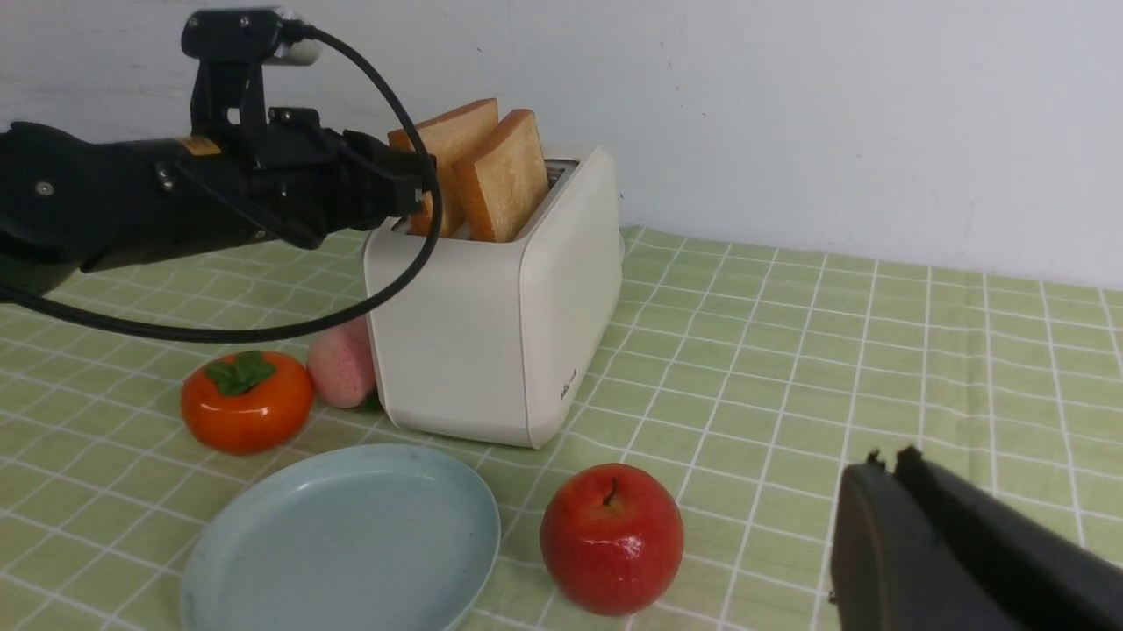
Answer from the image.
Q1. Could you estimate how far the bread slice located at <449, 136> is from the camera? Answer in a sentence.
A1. From the lens, the bread slice located at <449, 136> is about 528 mm away.

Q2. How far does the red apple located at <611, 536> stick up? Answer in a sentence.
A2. The red apple located at <611, 536> rises 74 mm from the work surface.

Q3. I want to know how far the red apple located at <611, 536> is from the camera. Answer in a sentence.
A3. The red apple located at <611, 536> lies at roughly 416 mm from the camera.

